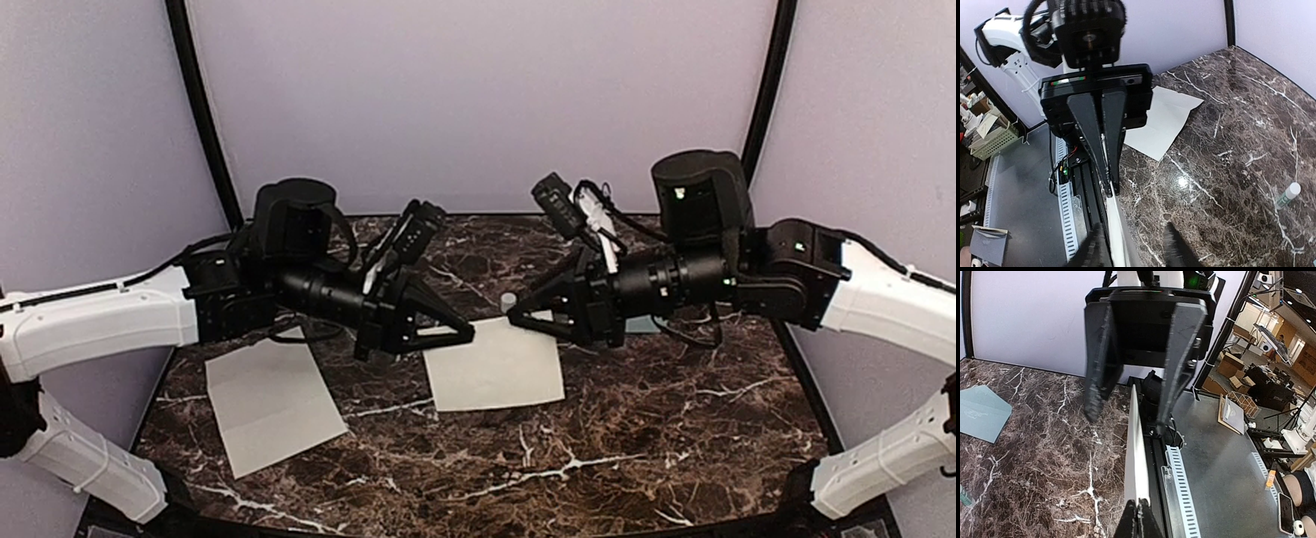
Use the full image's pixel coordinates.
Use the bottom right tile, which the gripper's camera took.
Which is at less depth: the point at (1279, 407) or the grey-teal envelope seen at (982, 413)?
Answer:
The grey-teal envelope seen at (982, 413)
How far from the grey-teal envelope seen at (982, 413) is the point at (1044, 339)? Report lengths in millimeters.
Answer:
361 mm
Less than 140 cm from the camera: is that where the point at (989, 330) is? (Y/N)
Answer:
Y
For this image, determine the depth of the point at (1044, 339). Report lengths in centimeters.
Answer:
63.0 cm
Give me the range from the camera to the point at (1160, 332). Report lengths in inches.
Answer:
5.6 in
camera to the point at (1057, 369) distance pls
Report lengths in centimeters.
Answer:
71.6 cm
